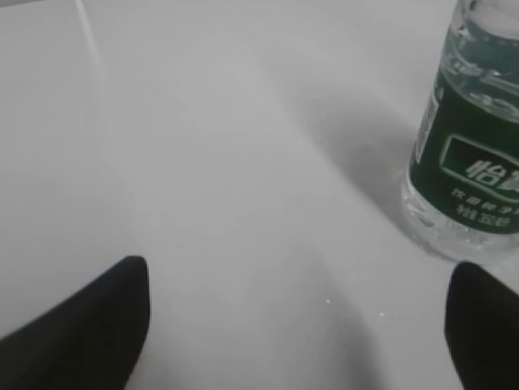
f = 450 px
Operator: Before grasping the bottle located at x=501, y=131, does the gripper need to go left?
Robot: No
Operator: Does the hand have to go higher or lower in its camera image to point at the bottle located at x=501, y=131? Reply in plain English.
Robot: The gripper, to aim squarely at the bottle located at x=501, y=131, must move in the image up.
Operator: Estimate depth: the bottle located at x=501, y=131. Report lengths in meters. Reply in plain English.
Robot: The camera is separated from the bottle located at x=501, y=131 by 0.136 meters.
